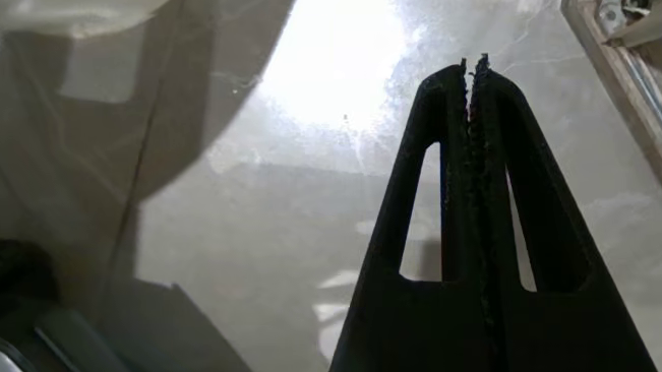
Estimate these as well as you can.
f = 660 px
Tell me the distance from the camera to the spot at pixel (568, 41). Answer in centimetres.
By my estimate, the spot at pixel (568, 41) is 57.4 cm from the camera.
What depth would a depth sensor at the camera report for the spot at pixel (108, 120) (centimetres)?
From the viewpoint of this photo, the spot at pixel (108, 120) is 62.1 cm away.
Give me the direct distance from the spot at pixel (124, 193) to the spot at pixel (23, 285). Answer in centimetres.
Straight-line distance, the spot at pixel (124, 193) to the spot at pixel (23, 285): 11.3 cm.
camera to the spot at pixel (23, 285) distance pls
Answer in centimetres.
The distance between the lens and the spot at pixel (23, 285) is 55.8 cm.
Estimate the camera's range to the spot at pixel (124, 193). Answer in centimetres.
The depth of the spot at pixel (124, 193) is 62.5 cm.
what depth is the spot at pixel (269, 318) at
Answer in centimetres.
The distance between the camera and the spot at pixel (269, 318) comes out to 61.9 cm.
Give me the range from the camera to the spot at pixel (204, 106). Answer in centimetres.
From the viewpoint of this photo, the spot at pixel (204, 106) is 61.0 cm away.
